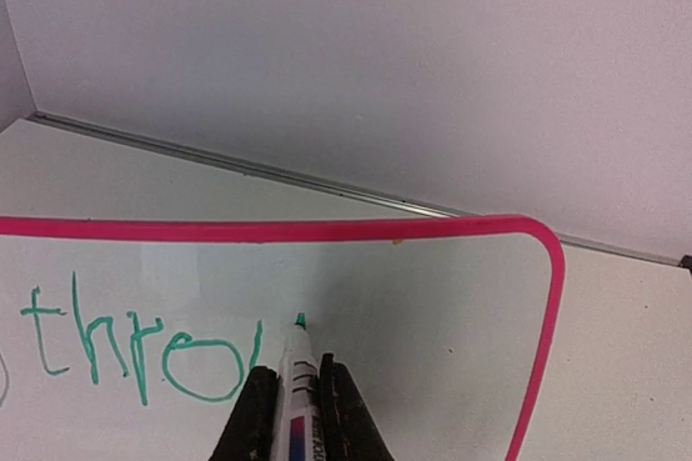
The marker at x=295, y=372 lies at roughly 0.09 meters from the camera.
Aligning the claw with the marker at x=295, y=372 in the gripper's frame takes 0.00 meters to the left and 0.01 meters up.
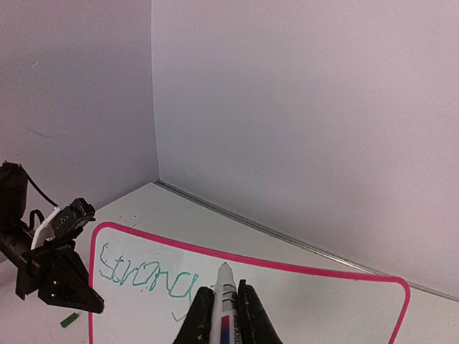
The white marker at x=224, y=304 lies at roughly 0.08 meters from the camera.
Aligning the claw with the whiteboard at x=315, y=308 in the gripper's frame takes 0.09 meters to the right and 0.13 meters down.
